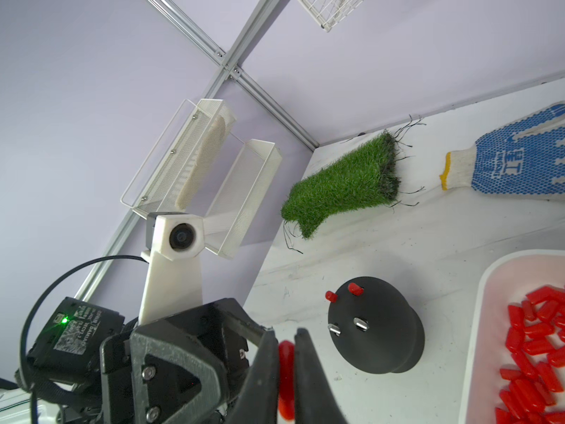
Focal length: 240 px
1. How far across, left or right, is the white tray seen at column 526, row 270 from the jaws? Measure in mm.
Right by 267 mm
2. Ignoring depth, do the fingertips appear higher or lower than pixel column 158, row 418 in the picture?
Higher
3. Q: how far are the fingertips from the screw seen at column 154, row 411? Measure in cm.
11.0 cm
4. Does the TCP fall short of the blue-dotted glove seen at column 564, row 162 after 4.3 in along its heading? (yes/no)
Yes
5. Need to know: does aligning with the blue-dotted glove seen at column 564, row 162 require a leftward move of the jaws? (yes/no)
No
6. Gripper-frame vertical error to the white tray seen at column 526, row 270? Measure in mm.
Down by 87 mm
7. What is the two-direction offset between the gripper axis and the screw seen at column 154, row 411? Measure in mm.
Left by 78 mm and down by 77 mm
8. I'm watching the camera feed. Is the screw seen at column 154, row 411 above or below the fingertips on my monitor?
Below
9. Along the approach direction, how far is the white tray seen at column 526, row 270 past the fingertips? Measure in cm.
14.5 cm
